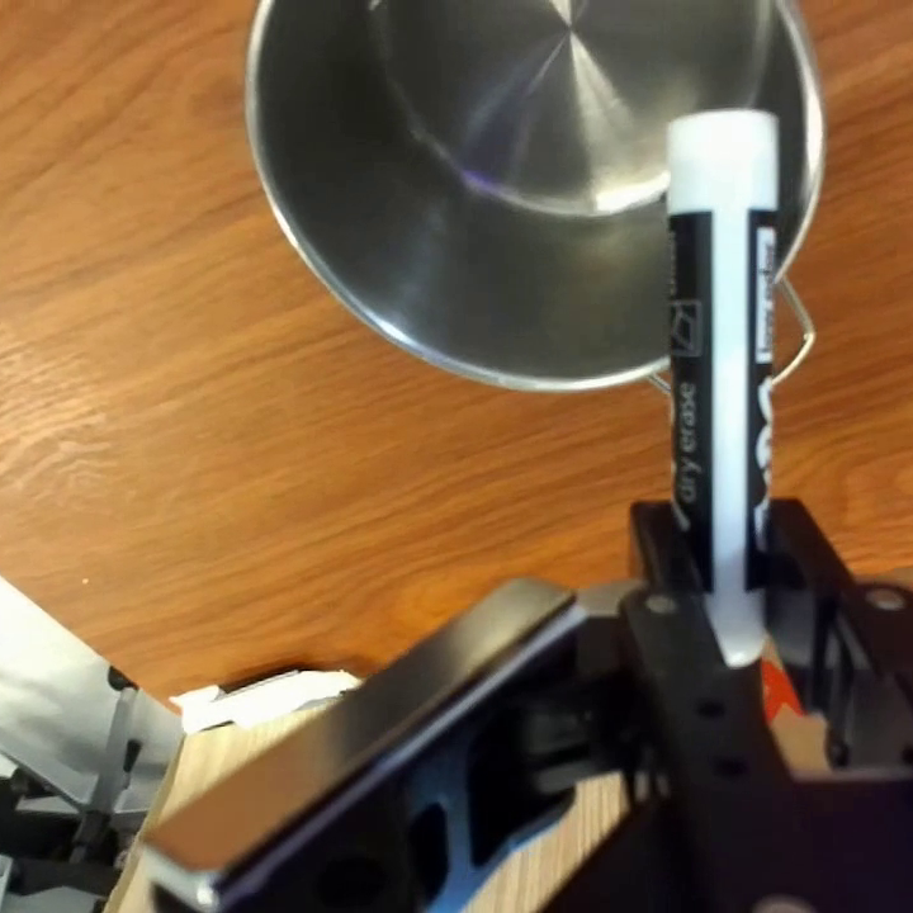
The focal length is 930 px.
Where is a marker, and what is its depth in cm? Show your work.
Pixel: (725, 343)
Edges: (673, 389), (770, 389)
Span in pixels = 770 - 673 = 97 px
Physical span ≈ 1.6 cm
Depth = focal length · physical span / span in pixels = 930 · 1.6 / 97 = 15.3 cm
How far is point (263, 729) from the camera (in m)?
0.41
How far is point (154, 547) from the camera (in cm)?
34.5
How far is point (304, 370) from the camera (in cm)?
28.1
